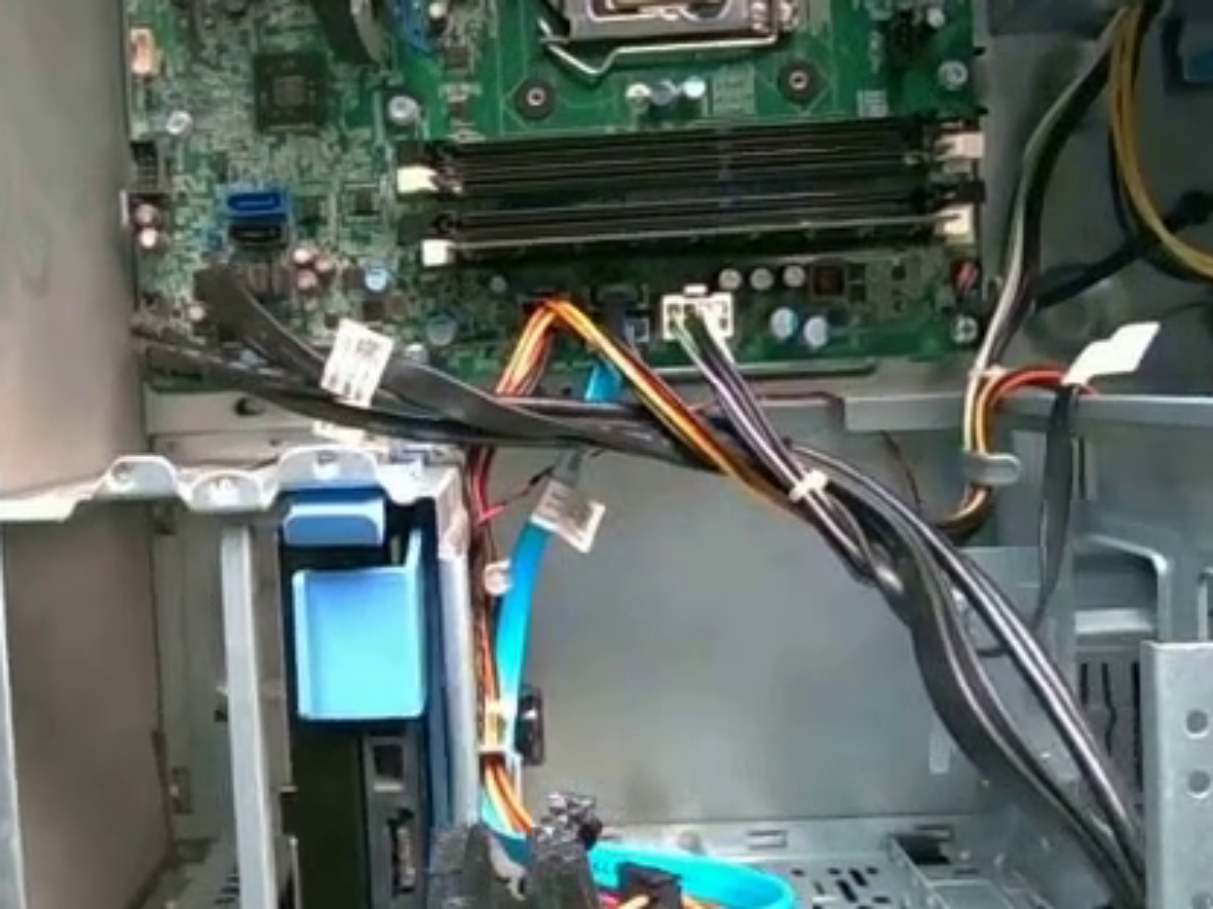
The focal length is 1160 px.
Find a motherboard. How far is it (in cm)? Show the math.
Pixel: (527, 4)
Edges: (130, 42), (971, 42)
Size in pixels = 971 − 130 = 841 px
Real size ≈ 24.1 cm
Depth = focal length × real size ÷ size in pixels = 1160 × 24.1 ÷ 841 = 33.2 cm
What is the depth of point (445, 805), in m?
0.212
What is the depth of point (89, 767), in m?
0.288
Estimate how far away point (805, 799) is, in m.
0.355
